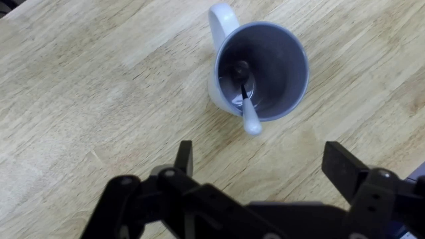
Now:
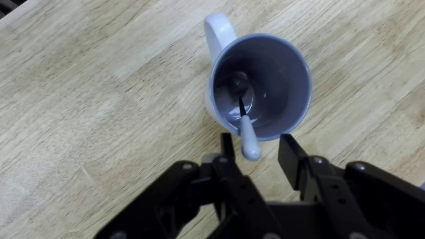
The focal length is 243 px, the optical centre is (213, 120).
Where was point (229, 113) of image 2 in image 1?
[232, 100]
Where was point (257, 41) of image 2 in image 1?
[259, 29]
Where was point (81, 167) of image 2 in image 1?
[91, 150]
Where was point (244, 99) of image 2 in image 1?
[246, 86]
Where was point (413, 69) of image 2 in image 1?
[407, 60]
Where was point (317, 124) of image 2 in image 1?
[315, 112]
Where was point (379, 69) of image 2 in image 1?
[375, 60]
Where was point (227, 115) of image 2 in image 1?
[231, 101]
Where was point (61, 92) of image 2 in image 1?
[72, 79]
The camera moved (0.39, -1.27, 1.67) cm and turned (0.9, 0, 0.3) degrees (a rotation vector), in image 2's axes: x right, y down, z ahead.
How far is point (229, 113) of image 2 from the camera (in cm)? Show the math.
Match in image 1: (232, 100)
Lens distortion: small
With the camera's turn undone = (232, 100) rotated by (-0.9, 0, -0.3) degrees = (232, 104)
Disparity in y = 104 - 113 = -9 px, too small to triangulate
Depth ~ 30.2 cm
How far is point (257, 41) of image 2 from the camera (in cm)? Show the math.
Match in image 1: (259, 29)
Lens distortion: small
With the camera's turn undone = (259, 29) rotated by (-0.9, 0, -0.3) degrees = (258, 33)
Disparity in y = 33 - 41 = -8 px, too small to triangulate
Depth ~ 19.7 cm
